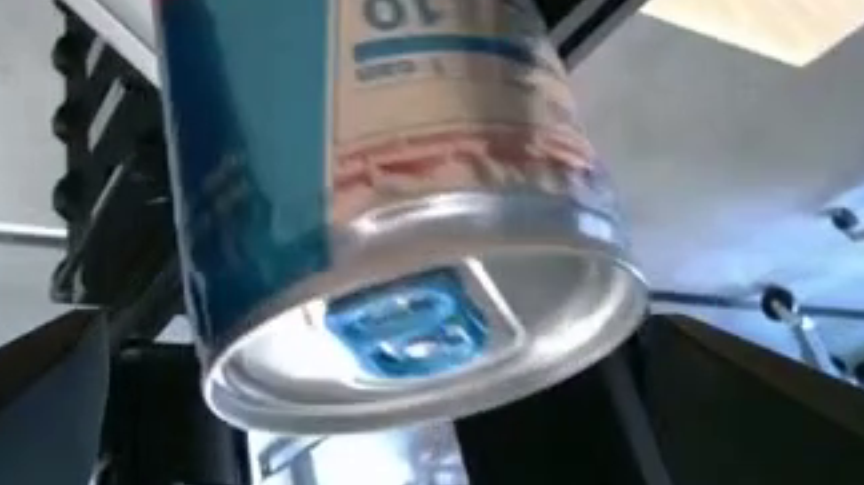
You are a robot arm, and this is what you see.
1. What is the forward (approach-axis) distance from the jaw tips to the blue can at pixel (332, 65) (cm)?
0.9 cm
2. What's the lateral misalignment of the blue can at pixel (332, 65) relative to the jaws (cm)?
Left by 0.7 cm
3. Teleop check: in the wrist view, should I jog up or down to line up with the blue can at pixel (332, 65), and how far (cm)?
Up by 3.4 cm
